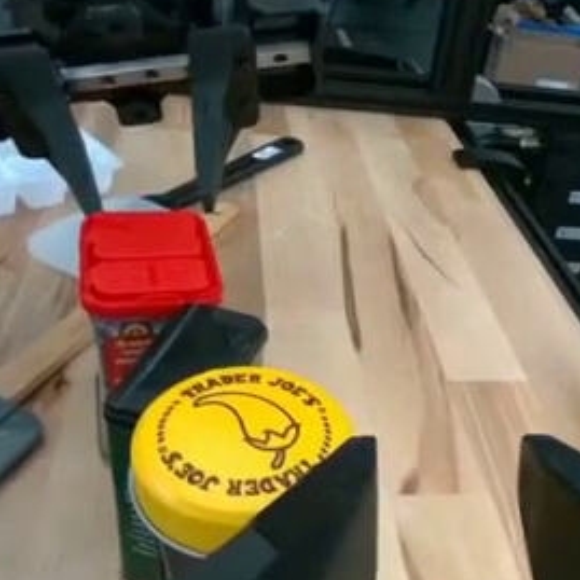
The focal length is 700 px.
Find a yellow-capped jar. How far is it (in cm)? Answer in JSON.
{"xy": [242, 425], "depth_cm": 15.5}
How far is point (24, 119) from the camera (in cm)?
30.0
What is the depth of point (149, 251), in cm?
26.4
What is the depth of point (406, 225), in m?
0.498
